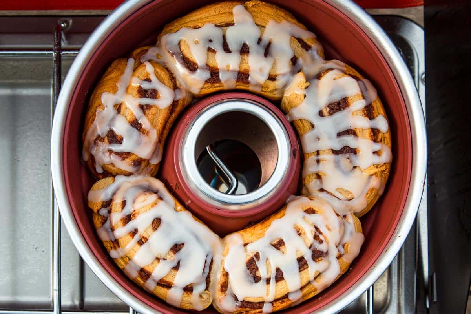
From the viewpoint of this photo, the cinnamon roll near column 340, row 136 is 19.1 inches away.
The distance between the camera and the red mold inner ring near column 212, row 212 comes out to 18.7 inches.
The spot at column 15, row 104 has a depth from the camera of 23.8 inches.
